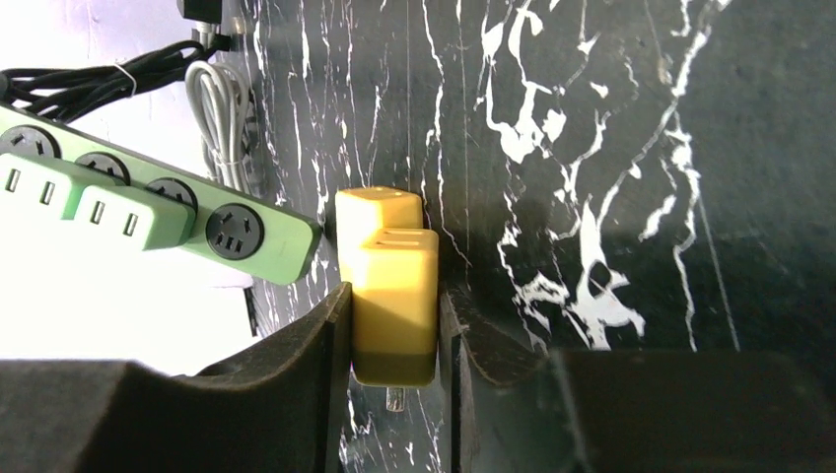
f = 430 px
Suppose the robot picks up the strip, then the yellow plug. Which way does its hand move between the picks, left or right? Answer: right
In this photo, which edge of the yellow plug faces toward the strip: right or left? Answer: left
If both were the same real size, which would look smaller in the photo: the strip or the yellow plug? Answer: the strip
